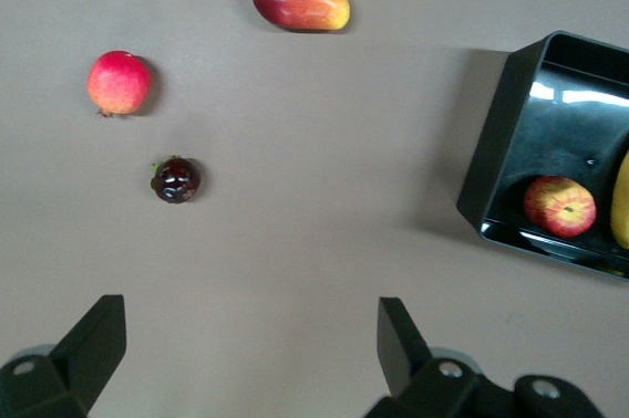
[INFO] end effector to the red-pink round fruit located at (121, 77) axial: 14.3 inches
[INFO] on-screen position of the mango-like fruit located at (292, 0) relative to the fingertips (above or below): above
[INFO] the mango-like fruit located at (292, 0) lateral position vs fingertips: right by 1.1 inches
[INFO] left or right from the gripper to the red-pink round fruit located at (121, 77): left
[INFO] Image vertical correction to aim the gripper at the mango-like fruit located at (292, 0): up
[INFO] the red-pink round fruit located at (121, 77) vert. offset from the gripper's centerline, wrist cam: up by 5.0 inches
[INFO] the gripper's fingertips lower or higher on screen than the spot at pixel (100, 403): higher
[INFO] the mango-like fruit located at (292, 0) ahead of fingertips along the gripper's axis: 14.1 inches
